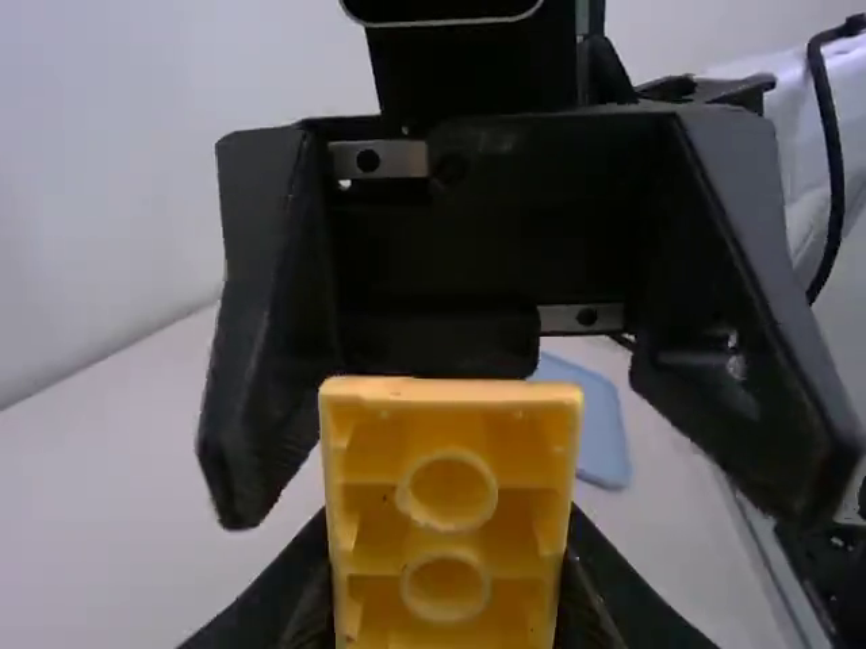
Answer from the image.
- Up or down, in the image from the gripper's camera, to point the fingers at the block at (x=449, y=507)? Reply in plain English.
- To aim directly at the block at (x=449, y=507), the end effector must shift, in its own camera frame, up.
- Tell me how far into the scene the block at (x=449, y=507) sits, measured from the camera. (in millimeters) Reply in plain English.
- The distance from the camera to the block at (x=449, y=507) is 71 mm.
